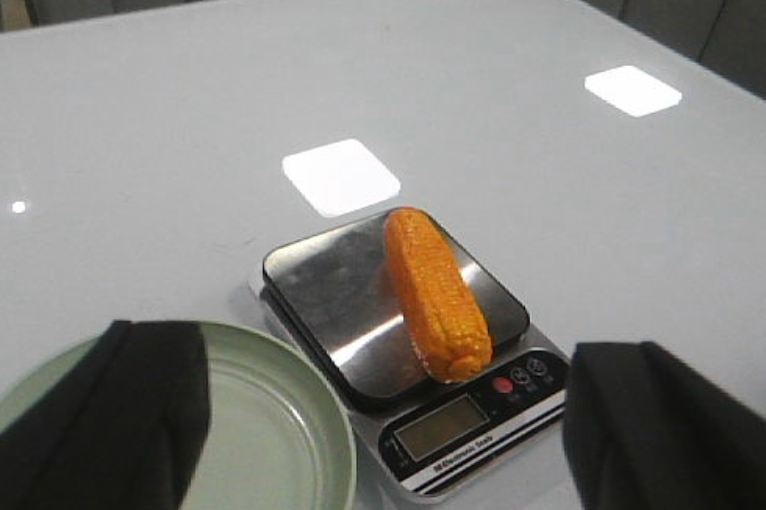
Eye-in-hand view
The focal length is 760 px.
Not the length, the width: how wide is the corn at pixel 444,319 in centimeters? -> 4.0 cm
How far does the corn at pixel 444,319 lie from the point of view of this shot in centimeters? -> 42.7 cm
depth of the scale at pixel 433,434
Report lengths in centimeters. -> 43.0 cm
